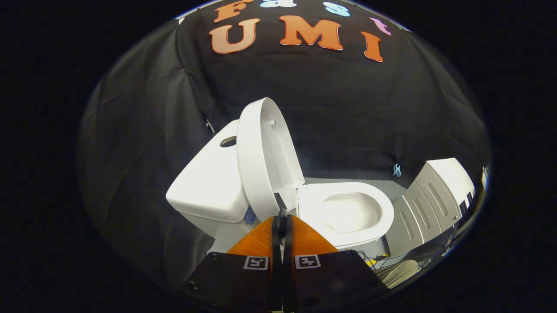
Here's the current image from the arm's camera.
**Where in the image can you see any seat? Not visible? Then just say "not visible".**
(374,193)

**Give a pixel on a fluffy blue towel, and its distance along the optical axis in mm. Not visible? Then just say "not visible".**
not visible

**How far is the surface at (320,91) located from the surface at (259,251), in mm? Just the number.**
916

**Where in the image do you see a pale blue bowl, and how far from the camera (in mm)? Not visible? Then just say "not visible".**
not visible

